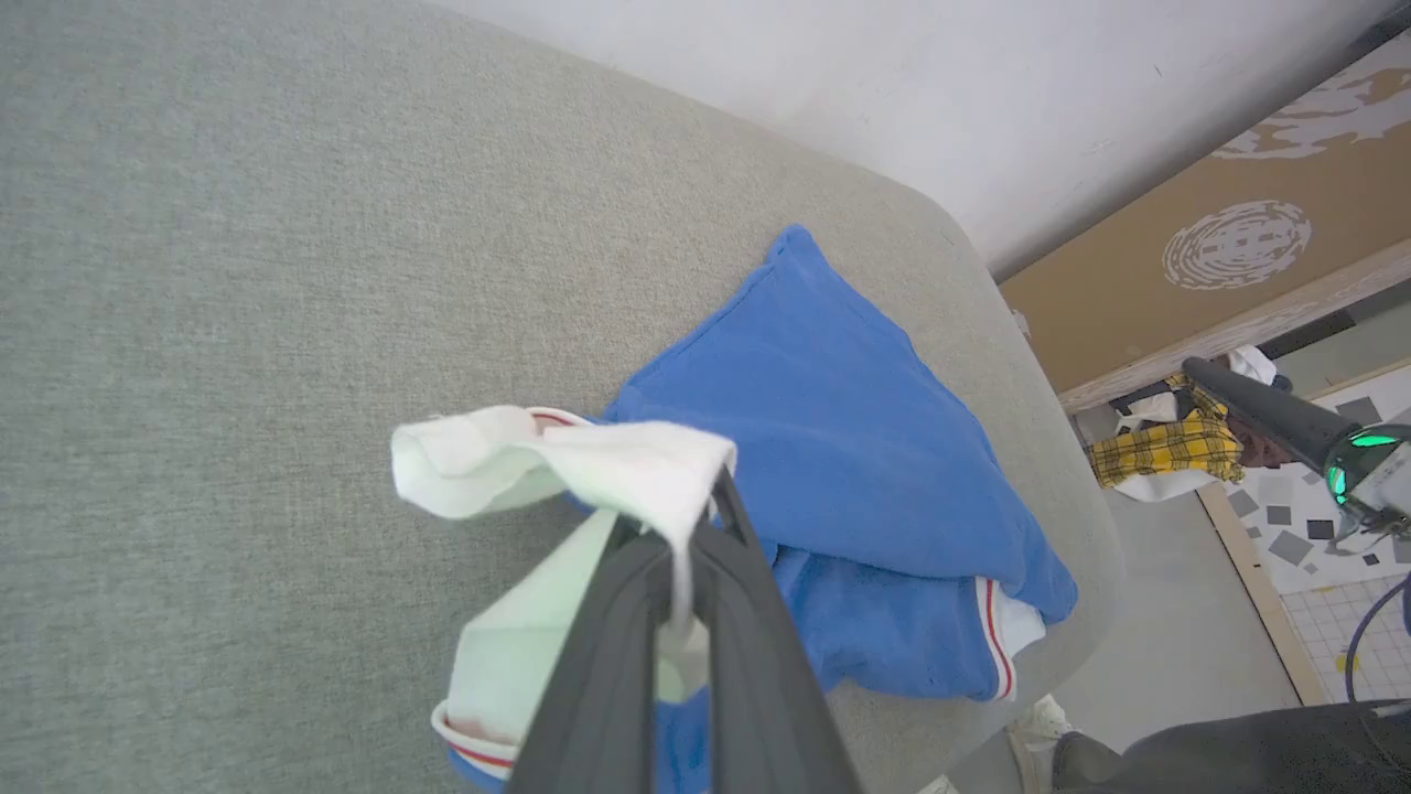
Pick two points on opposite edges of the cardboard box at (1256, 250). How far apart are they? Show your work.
True size ≈ 29.8 cm
Endpoints: (1200, 160), (1301, 323)
Apparent size = sqrt((1301 - 1200)^2 + (323 - 160)^2) = 192 px
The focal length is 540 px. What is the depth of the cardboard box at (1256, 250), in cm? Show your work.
Depth = focal length * true size / apparent size = 540 * 29.8 / 192 = 83.8 cm
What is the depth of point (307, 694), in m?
0.15
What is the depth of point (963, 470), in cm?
32.4
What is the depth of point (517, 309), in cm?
23.4
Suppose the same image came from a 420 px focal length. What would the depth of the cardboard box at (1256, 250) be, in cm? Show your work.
Depth = focal length * true size / apparent size = 420 * 29.8 / 192 = 65.2 cm
